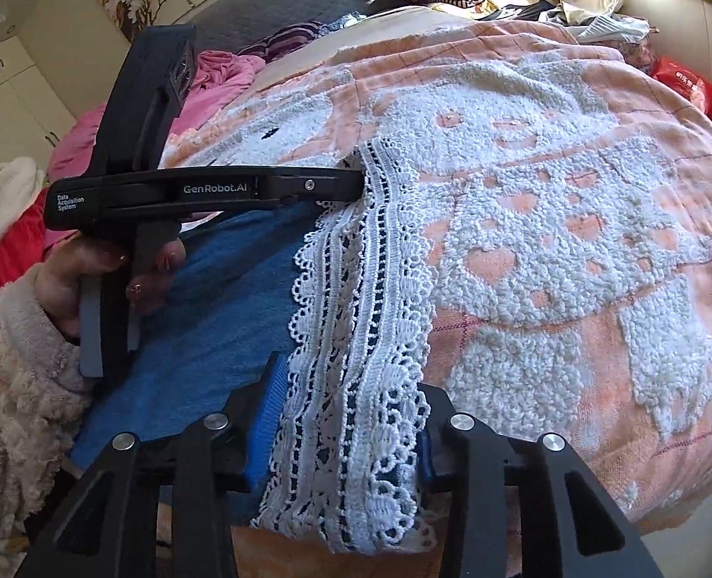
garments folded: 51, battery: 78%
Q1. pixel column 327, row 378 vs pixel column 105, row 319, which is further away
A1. Pixel column 105, row 319.

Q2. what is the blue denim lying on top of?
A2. the orange and white blanket

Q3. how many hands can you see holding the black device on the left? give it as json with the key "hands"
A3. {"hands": 1}

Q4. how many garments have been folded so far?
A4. 51 garments have been folded so far.

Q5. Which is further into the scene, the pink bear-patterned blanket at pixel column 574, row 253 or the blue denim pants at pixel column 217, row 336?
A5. The blue denim pants.

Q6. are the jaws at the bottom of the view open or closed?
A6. open, around the fabric

